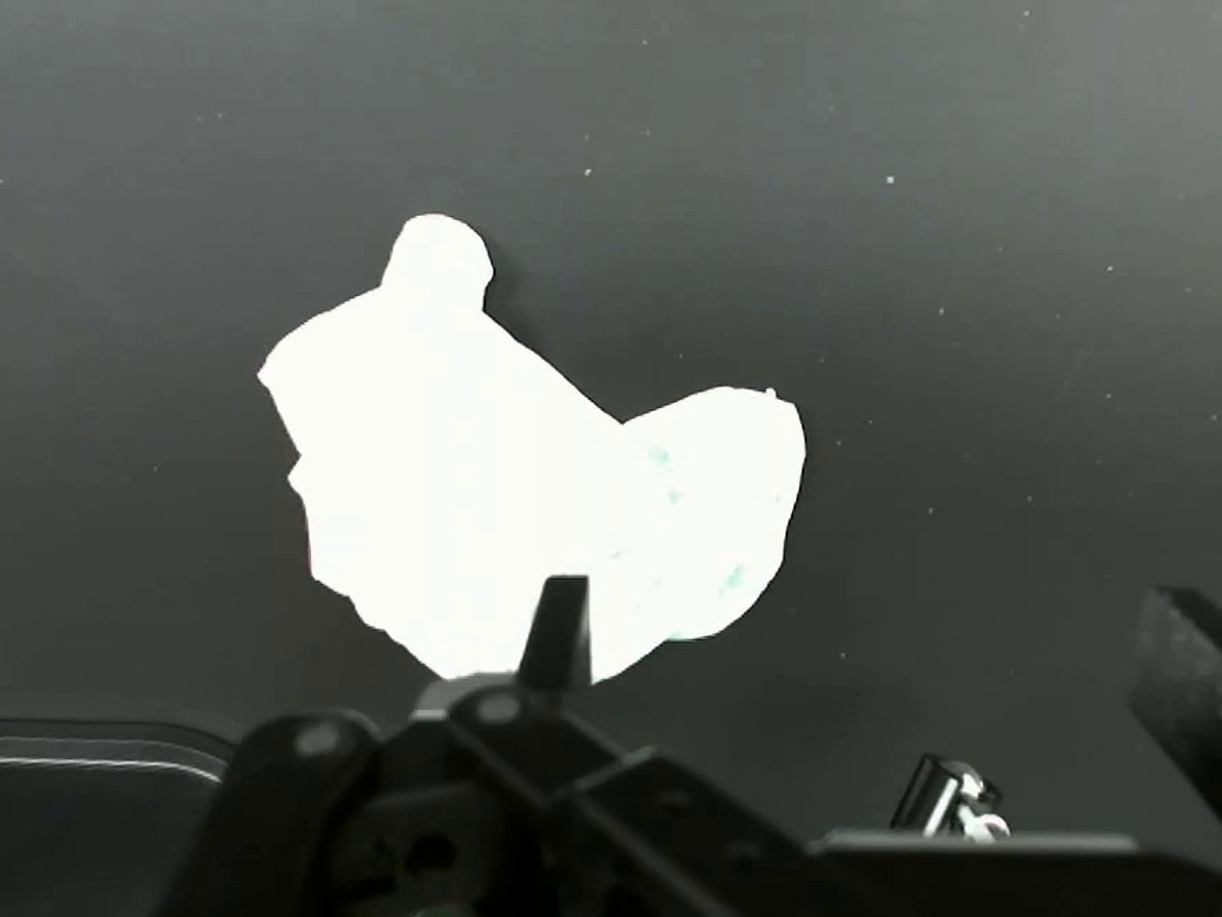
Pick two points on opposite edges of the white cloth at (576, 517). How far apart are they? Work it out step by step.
Physical size ~ 24.4 cm
Edge pixels: (271, 352), (746, 609)
Size in the image = sqrt((746 - 271)**2 + (609 - 352)**2) = 540 px
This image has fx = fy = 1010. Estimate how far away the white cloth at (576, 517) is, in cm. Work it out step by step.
Distance from the camera = focal length * physical size / size in the image = 1010 * 24.4 / 540 = 45.6 cm
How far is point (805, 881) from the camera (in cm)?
8.1
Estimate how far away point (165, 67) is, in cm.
39.3
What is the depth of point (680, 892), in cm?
8.1
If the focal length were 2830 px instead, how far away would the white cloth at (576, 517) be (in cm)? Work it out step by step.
Distance from the camera = focal length * physical size / size in the image = 2830 * 24.4 / 540 = 127.9 cm
